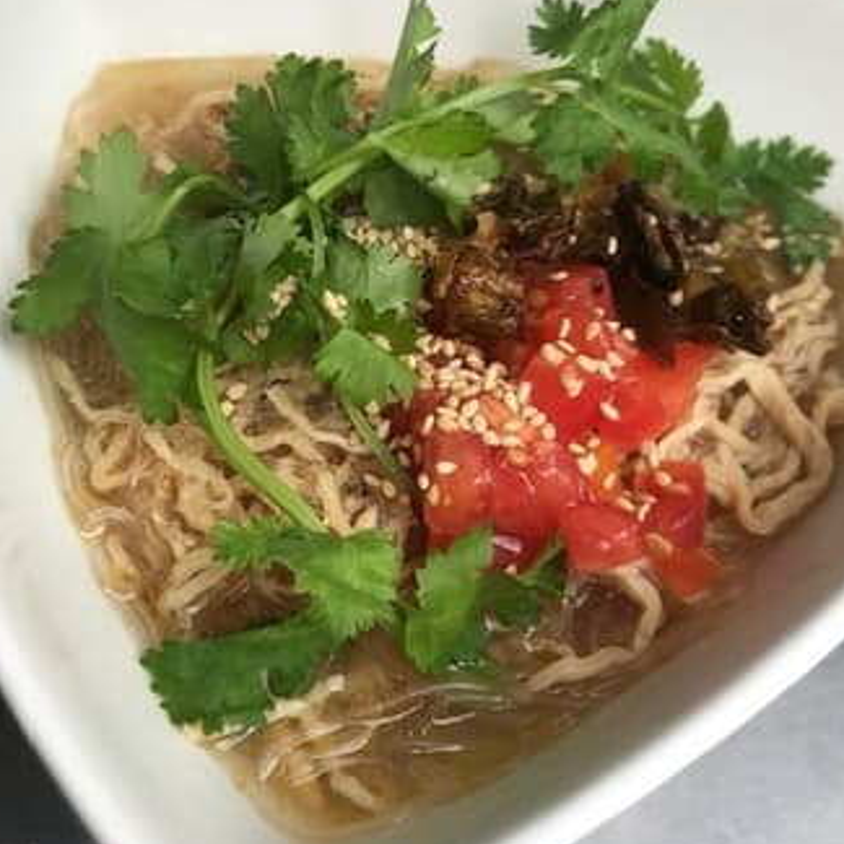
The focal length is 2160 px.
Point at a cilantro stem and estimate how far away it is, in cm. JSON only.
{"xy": [245, 453], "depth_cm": 34.9}
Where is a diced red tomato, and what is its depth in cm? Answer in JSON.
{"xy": [455, 484], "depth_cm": 35.6}
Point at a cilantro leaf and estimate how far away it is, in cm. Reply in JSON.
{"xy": [237, 671], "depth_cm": 33.2}
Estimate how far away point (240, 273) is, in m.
0.354
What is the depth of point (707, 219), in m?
0.400
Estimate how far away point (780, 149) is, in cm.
41.3
